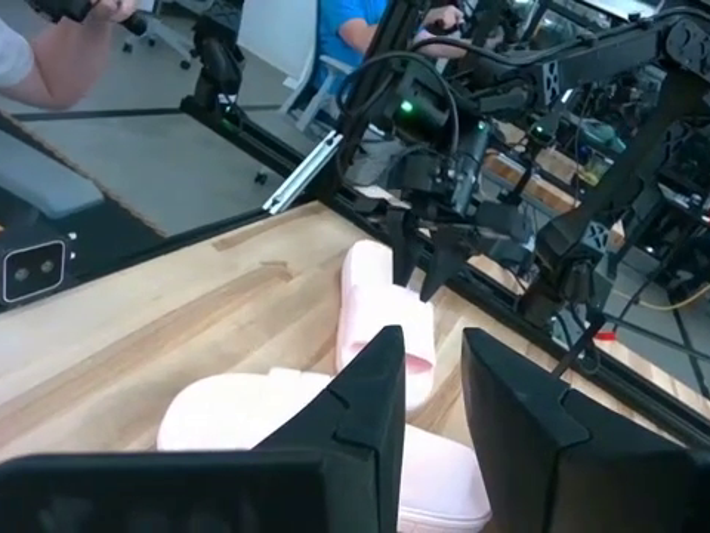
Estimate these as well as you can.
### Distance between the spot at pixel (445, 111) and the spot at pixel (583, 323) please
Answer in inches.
I get 15.5 in.

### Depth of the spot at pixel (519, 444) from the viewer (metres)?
About 0.067 m.

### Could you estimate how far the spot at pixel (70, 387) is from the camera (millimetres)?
Somewhere near 342 mm.

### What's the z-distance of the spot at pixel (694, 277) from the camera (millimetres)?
About 3574 mm.

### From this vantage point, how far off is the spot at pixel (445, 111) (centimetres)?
About 46.3 cm from the camera.

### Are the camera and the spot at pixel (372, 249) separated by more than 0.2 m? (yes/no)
yes

